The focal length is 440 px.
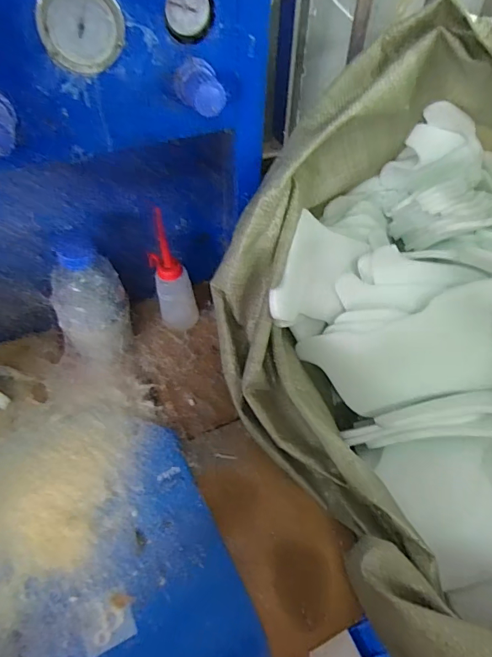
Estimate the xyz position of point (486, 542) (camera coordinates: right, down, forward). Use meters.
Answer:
(0.237, 0.211, 0.430)

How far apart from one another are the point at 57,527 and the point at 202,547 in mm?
156

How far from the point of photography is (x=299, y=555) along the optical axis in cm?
44.3

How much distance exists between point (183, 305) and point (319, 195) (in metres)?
0.238

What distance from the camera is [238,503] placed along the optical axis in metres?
0.481

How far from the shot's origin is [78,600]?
0.425 meters

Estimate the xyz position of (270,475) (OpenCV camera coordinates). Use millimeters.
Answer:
(28, 167, 497)

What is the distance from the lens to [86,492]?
1.579 feet

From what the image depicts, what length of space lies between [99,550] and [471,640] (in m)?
0.343

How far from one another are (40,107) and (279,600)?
1.587 ft

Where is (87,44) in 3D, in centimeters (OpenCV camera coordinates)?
(-11.7, -20.8, 32.1)

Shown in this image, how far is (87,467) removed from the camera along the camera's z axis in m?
0.498

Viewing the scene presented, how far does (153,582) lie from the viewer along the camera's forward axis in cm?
43.2

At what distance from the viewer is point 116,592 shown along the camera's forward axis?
16.85 inches

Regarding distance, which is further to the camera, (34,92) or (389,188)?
(389,188)

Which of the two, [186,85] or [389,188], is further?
[389,188]

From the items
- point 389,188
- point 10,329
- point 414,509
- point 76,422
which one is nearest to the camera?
point 414,509

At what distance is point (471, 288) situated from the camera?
478mm

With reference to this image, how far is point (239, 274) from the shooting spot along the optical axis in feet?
1.574

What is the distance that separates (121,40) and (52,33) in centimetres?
4.8

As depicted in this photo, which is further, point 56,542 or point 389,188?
point 389,188

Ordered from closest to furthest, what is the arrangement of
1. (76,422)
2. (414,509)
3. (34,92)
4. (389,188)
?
1. (34,92)
2. (414,509)
3. (76,422)
4. (389,188)

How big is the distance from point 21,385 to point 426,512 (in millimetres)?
513
